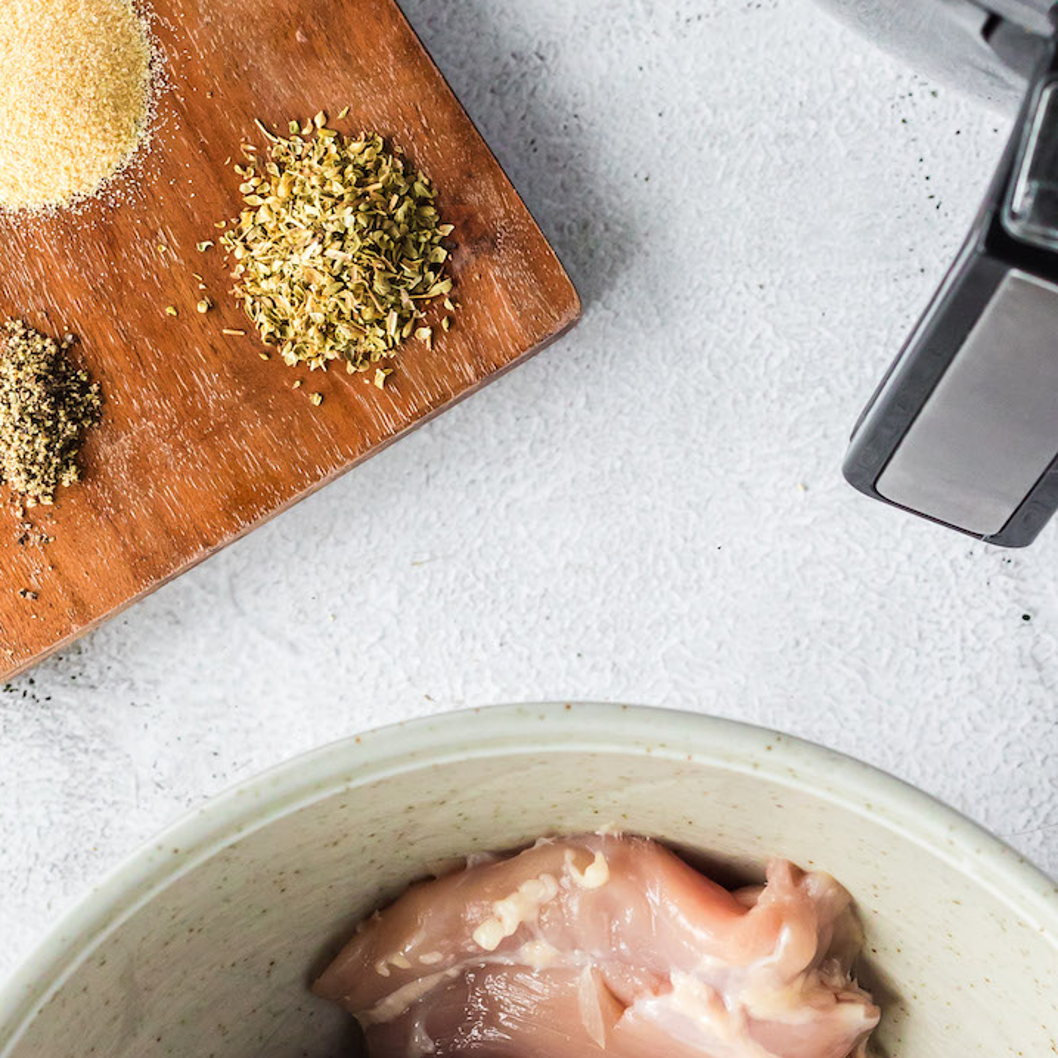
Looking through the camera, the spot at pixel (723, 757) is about 51 centimeters away.
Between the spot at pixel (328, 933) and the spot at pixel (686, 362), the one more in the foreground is the spot at pixel (328, 933).
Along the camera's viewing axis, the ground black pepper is 66 centimeters out.
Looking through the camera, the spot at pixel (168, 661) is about 68 centimeters away.
